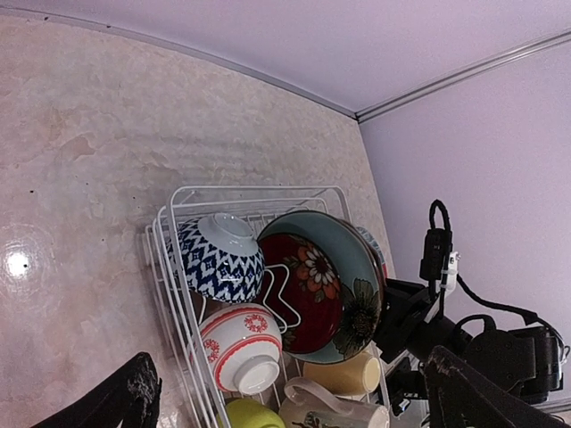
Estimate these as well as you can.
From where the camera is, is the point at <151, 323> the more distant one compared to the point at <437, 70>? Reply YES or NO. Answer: NO.
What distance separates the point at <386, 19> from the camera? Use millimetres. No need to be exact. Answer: 516
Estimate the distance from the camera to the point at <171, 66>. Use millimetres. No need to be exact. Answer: 435
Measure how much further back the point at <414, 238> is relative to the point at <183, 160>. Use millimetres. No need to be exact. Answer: 473
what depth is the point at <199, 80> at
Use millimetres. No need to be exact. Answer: 475
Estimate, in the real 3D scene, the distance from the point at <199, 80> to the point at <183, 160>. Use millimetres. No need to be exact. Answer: 156
